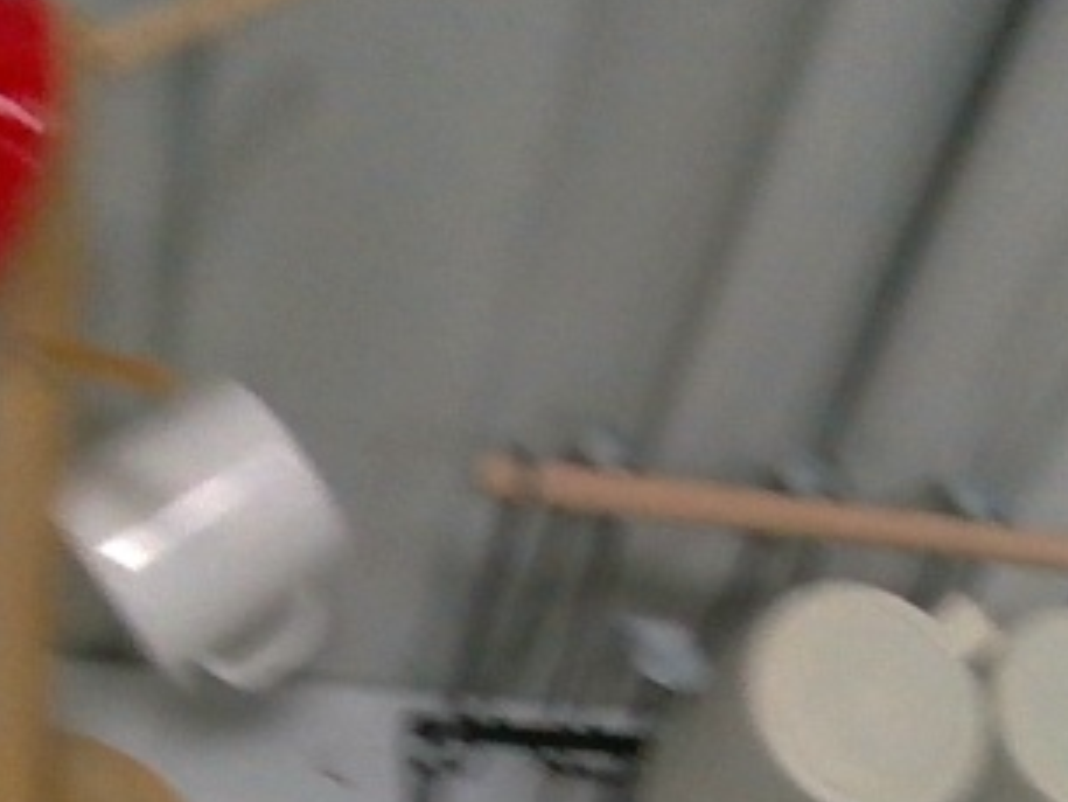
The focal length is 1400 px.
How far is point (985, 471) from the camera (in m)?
0.523
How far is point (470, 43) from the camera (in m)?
0.384
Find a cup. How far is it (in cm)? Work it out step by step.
Position in the image: (197, 516)
Edges: (118, 611), (319, 477)
Apparent size = sqrt((319 - 118)^2 + (611 - 477)^2) = 242 px
True size: about 6.7 cm
Depth = focal length * true size / apparent size = 1400 * 6.7 / 242 = 38.8 cm
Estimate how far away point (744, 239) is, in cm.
44.5
